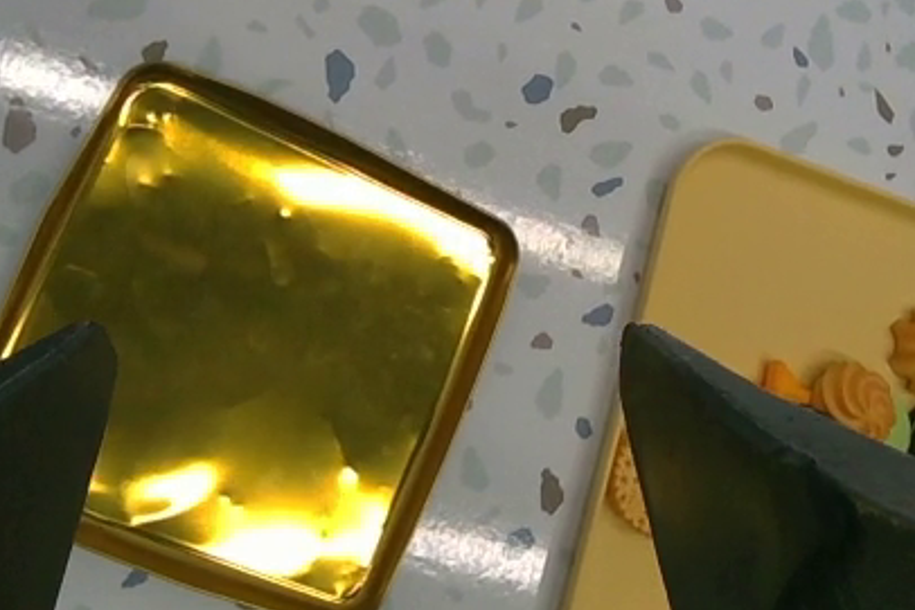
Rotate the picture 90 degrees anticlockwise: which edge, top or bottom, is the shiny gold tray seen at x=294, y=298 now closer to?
bottom

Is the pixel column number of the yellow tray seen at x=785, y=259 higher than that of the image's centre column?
yes

